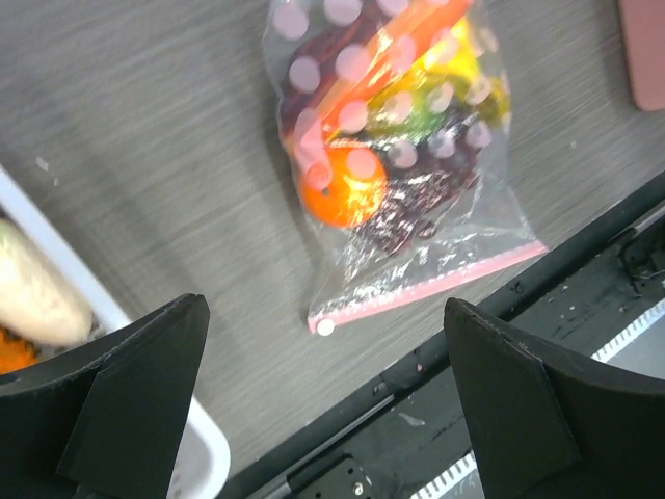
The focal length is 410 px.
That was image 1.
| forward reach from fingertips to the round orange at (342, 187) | 16.9 cm |
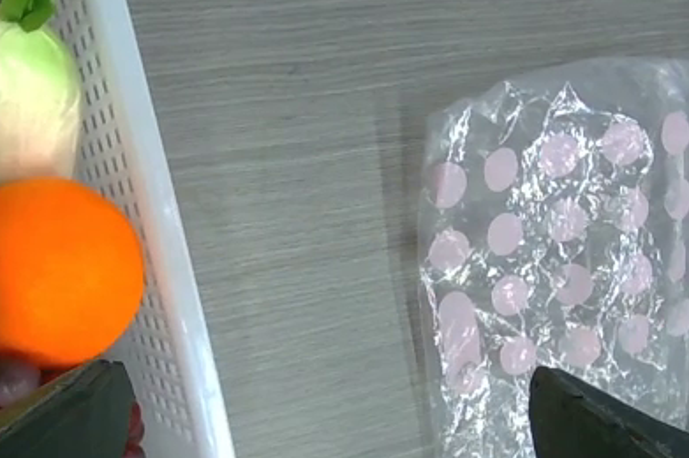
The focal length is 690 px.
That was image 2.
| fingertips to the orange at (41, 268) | 15.0 cm |
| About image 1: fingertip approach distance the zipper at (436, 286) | 15.1 cm |
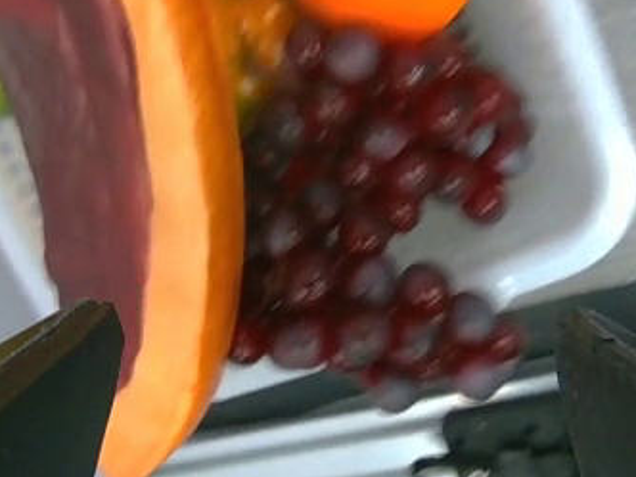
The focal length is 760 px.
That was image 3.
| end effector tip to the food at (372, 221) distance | 13.0 cm |
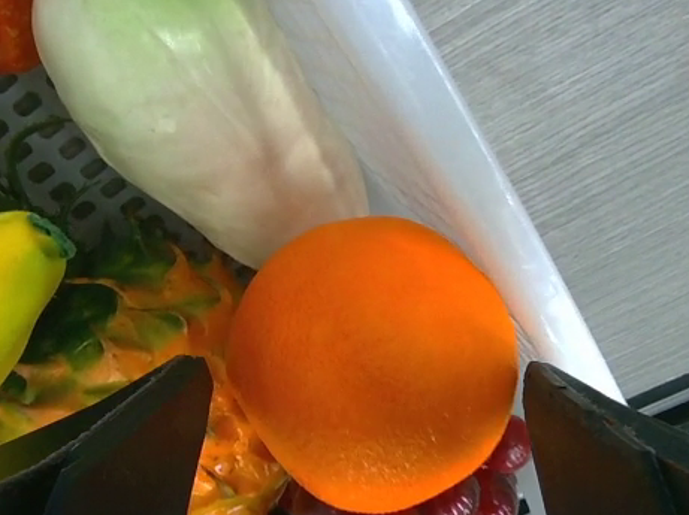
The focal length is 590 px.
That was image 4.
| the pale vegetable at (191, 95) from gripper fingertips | 7.6 cm |
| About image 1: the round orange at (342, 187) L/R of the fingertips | Right |
